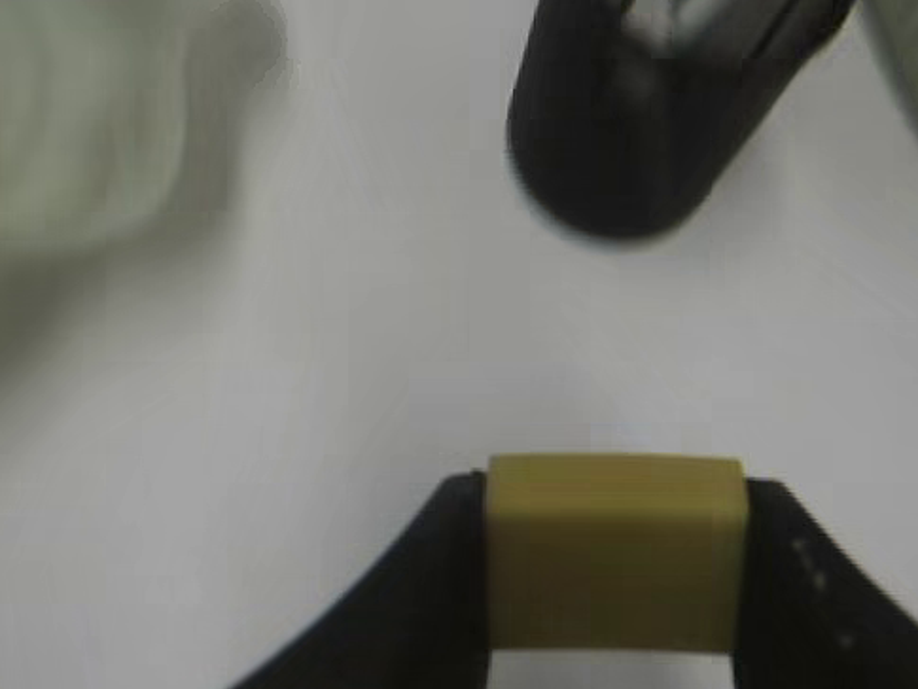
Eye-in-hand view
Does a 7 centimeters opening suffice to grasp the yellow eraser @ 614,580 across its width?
Yes.
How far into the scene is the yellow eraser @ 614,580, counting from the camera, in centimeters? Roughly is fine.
About 11 centimeters.
